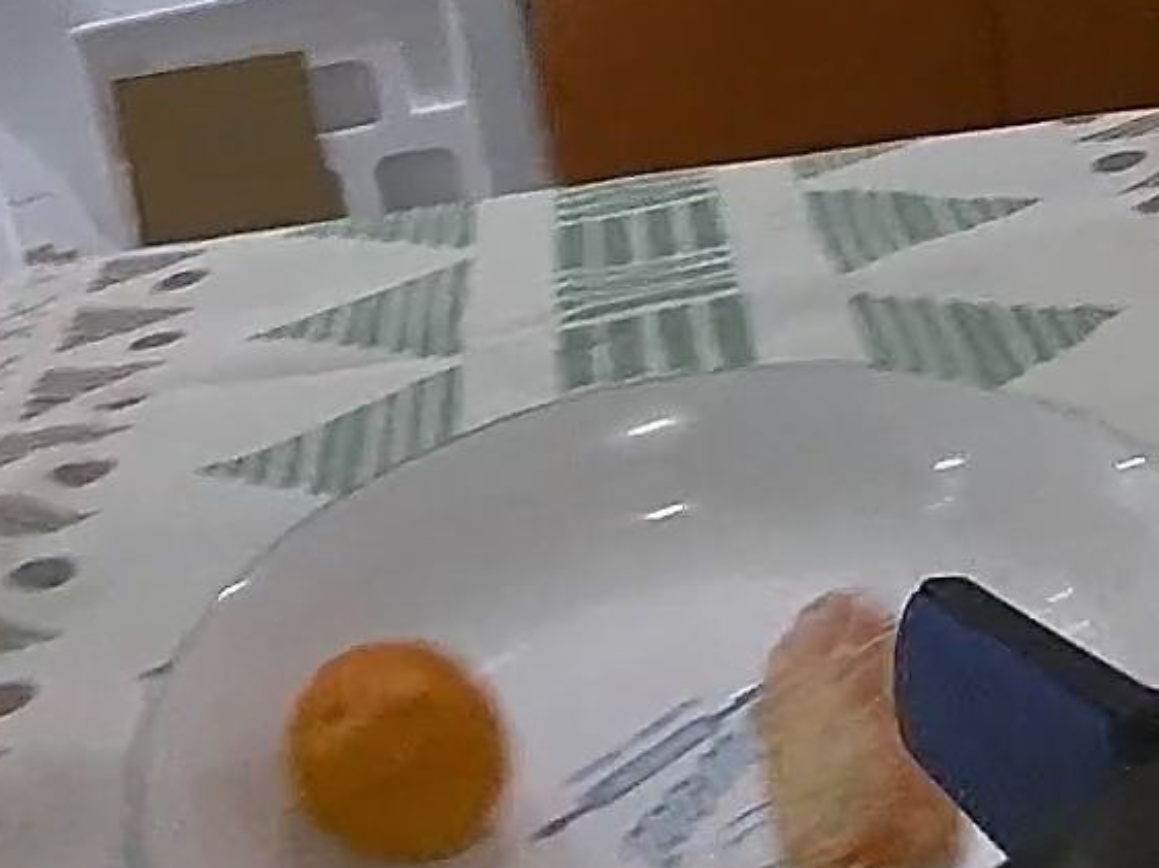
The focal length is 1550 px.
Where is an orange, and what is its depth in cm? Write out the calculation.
Pixel: (390, 739)
Edges: (287, 751), (506, 751)
Size in pixels = 506 - 287 = 219 px
Real size ≈ 3.9 cm
Distance from the camera = focal length × real size / size in pixels = 1550 × 3.9 / 219 = 27.6 cm
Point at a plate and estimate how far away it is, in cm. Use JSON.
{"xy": [609, 551], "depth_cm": 33.0}
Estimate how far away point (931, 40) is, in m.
0.745
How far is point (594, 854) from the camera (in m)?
0.266
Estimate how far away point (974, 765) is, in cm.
11.0
